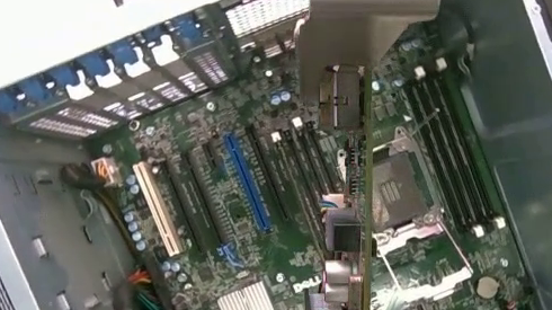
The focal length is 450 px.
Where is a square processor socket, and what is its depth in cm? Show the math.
Location: (400, 202)
Endpoints: (380, 162), (402, 223)
Span in pixels = sqrt((402 - 380)^2 + (223 - 162)^2) = 65 px
Physical span ≈ 5.8 cm
Distance = focal length * physical span / span in pixels = 450 * 5.8 / 65 = 40.2 cm
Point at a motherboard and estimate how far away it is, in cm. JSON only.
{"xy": [226, 178], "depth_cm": 39.6}
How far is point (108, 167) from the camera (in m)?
0.373
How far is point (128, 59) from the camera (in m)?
0.277
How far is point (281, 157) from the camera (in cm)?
39.4
